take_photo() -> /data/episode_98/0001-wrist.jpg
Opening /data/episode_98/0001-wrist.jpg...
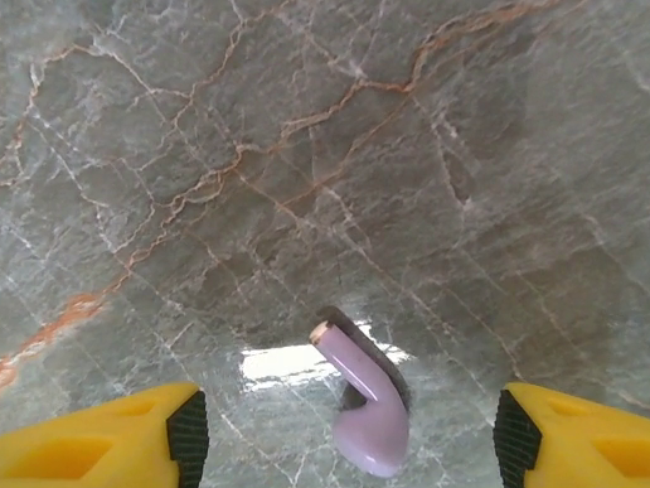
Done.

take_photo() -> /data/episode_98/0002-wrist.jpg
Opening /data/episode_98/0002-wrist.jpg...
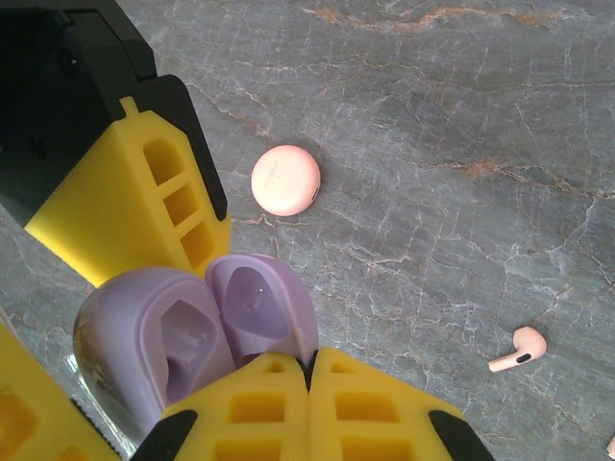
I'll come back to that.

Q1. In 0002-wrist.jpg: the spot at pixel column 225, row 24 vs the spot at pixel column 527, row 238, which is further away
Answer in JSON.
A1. {"result": "spot at pixel column 225, row 24"}

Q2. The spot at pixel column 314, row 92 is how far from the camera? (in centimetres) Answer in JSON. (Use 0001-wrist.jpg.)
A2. {"result_cm": 8.7}

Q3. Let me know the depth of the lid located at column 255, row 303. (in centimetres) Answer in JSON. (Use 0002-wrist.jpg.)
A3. {"result_cm": 8.3}

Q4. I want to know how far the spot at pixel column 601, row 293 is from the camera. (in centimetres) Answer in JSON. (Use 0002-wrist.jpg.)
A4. {"result_cm": 20.1}

